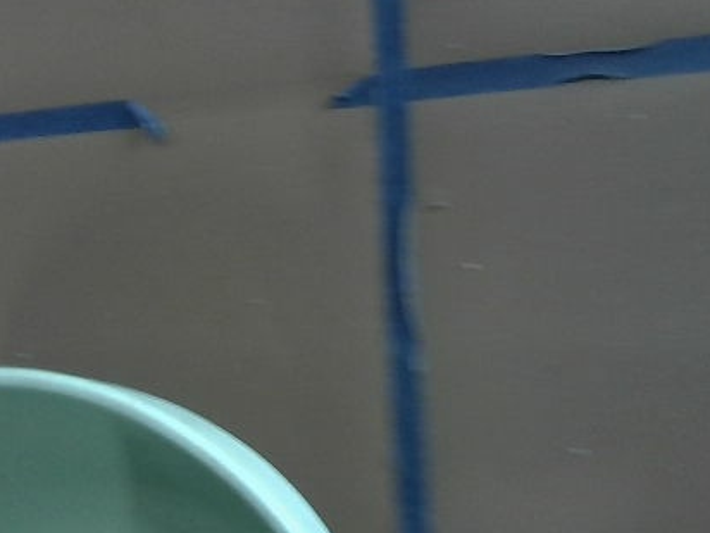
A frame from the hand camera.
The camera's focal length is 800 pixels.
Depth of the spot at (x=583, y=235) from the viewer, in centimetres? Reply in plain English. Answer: Looks like 23.2cm.
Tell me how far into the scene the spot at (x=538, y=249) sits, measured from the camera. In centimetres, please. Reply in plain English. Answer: Close to 23.5cm.
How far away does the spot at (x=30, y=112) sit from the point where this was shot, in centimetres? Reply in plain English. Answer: It's 28.1cm away.
